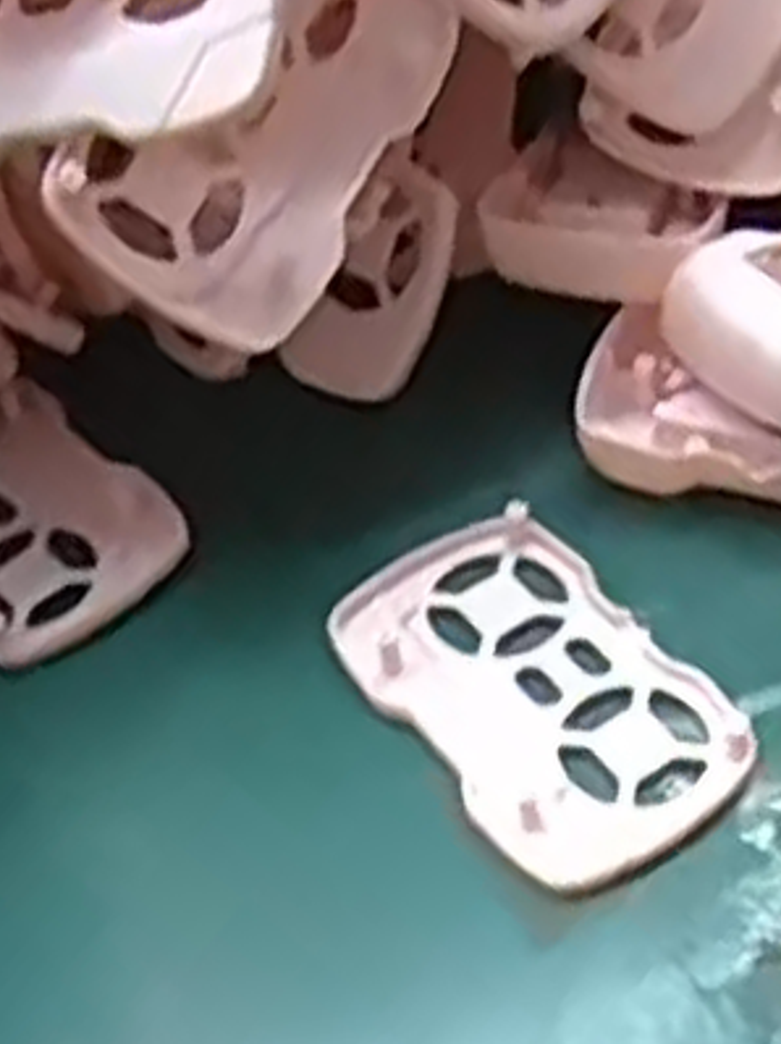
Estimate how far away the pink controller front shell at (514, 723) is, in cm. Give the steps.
Opposite edges: (410, 551), (677, 849)
Actual span ≈ 8.1 cm
Span in the image = √((677 - 410)² + (849 - 551)²) = 400 px
Focal length ≈ 1680 px
Depth = focal length × actual span / span in the image = 1680 × 8.1 / 400 = 34.0 cm
